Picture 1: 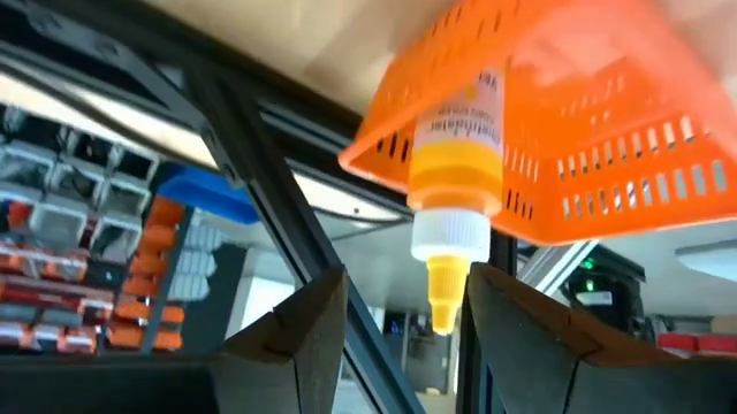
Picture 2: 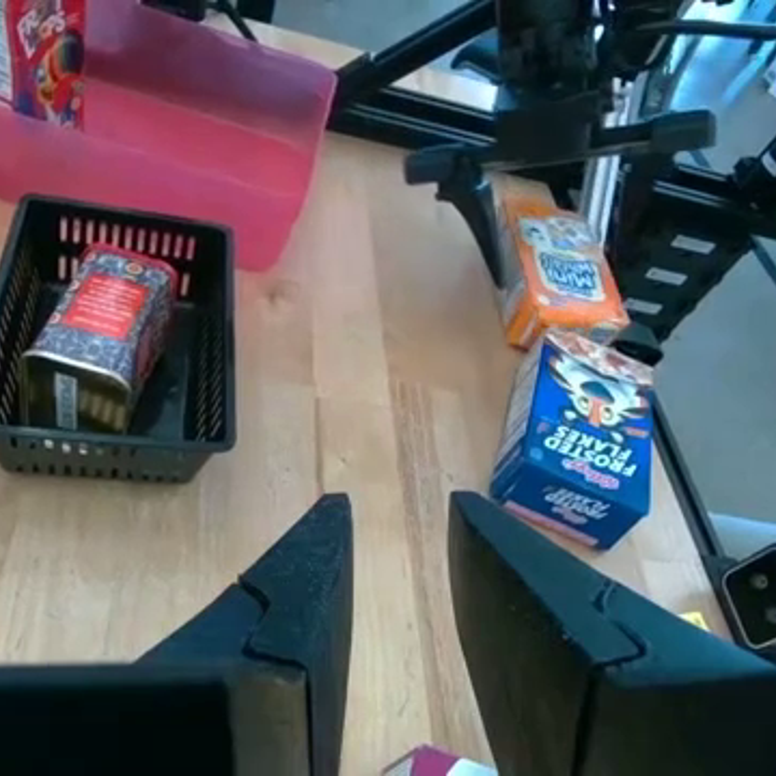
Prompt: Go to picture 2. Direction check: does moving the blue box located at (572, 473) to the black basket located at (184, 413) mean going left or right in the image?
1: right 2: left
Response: 2

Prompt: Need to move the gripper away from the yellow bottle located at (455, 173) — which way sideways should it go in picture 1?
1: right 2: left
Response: 2

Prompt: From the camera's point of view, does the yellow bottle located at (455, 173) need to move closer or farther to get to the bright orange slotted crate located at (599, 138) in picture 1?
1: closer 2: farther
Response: 2

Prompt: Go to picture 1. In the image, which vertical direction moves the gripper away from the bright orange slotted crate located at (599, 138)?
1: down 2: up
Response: 1

